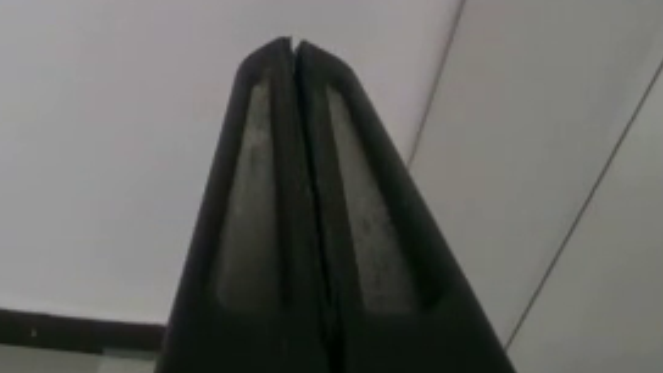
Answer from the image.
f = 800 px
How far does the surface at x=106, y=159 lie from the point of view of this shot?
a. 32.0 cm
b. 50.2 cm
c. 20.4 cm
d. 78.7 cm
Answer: d.
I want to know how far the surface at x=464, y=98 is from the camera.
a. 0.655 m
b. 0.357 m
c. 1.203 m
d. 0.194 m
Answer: a.
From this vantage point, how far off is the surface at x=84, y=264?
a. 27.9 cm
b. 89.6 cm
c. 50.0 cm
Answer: b.
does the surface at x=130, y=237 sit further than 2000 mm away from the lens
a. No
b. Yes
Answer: a.
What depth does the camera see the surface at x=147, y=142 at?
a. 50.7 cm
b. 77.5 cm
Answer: b.
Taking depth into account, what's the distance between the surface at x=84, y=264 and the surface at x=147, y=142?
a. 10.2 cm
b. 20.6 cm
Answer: b.
